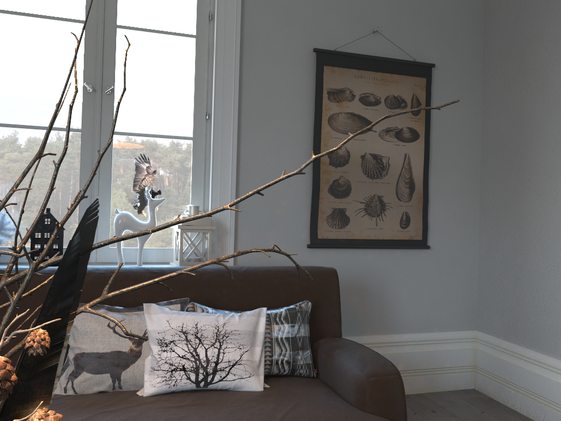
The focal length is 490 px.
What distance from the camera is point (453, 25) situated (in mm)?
3068

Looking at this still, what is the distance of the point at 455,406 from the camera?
275 centimetres

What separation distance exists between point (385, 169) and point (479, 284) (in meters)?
0.99

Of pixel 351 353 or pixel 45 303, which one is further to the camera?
pixel 351 353

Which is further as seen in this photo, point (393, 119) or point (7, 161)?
point (393, 119)

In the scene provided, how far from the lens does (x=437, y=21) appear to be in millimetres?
3036

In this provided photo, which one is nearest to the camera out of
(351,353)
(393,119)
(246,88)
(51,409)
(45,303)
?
(45,303)

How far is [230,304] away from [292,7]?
1733 millimetres

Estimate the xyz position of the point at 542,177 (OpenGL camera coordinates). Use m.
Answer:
(1.42, 0.16, -2.64)

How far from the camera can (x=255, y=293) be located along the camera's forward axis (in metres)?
2.06

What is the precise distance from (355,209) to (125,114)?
1.38 metres

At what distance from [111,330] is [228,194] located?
112cm

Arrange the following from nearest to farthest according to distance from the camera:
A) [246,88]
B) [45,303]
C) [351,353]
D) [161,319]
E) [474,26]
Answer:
[45,303] → [161,319] → [351,353] → [246,88] → [474,26]

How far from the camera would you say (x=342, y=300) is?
285 centimetres

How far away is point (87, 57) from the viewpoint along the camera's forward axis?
8.17 ft

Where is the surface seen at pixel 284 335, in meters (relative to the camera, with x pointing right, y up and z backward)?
(0.02, -0.50, -1.89)

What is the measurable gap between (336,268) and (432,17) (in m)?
1.67

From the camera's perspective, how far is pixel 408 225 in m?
2.93

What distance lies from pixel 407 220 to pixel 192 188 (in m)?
1.29

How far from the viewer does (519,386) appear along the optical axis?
8.87 ft

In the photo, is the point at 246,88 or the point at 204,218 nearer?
the point at 204,218

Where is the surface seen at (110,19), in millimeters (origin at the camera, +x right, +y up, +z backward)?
(-884, 975, -2523)

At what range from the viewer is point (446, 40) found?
305 cm
